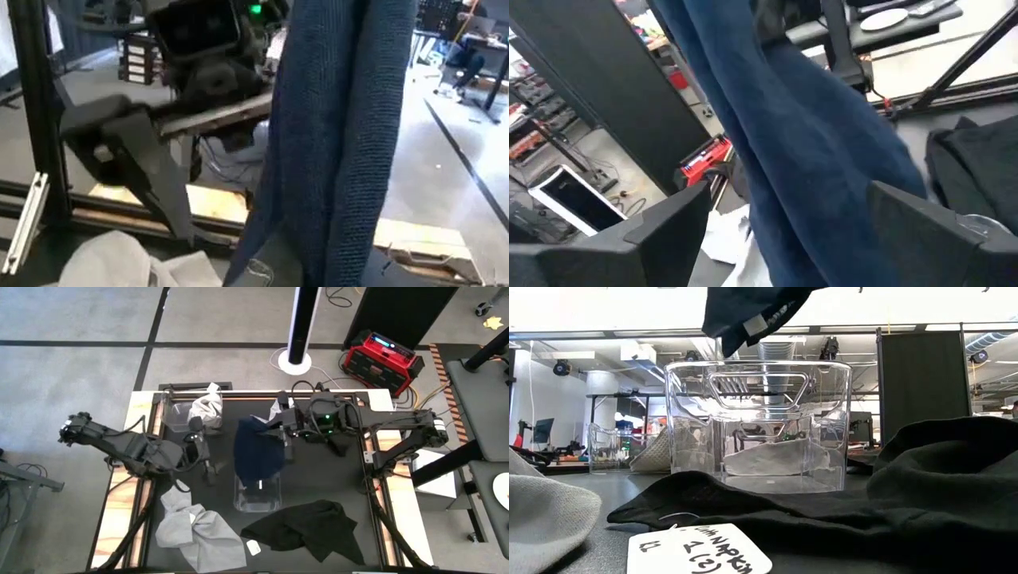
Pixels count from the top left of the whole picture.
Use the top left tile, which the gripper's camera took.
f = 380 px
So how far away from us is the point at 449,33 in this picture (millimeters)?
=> 3521
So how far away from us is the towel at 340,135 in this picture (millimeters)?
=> 80
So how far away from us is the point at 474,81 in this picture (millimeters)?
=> 4142
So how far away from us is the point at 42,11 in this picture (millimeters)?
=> 509
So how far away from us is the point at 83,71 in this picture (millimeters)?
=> 3587
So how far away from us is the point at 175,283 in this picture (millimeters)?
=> 546
